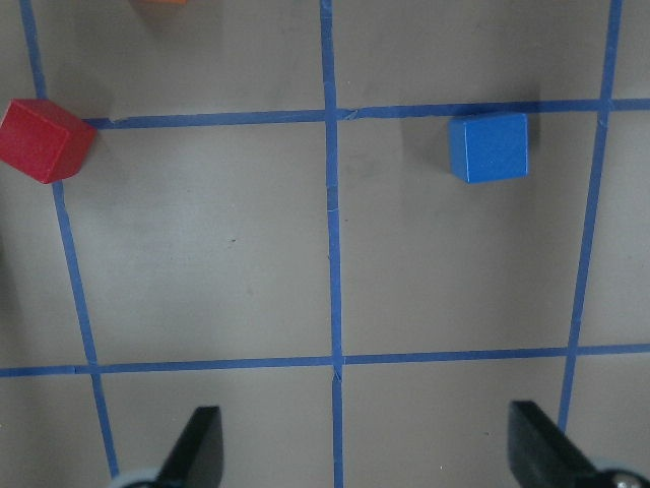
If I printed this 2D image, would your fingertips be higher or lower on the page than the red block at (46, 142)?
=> In the 2D image, the fingertips appear lower than the red block at (46, 142).
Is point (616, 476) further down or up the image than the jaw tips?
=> Point (616, 476) is further down in the image.
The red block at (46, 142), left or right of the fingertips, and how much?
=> Best guess: 9.1 inches to the left.
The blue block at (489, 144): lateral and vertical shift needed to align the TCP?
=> 4.5 inches to the right and 4.6 inches up, roughly.
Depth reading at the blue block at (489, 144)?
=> It's roughly 14.4 inches from the lens.
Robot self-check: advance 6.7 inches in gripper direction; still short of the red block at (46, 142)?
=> yes
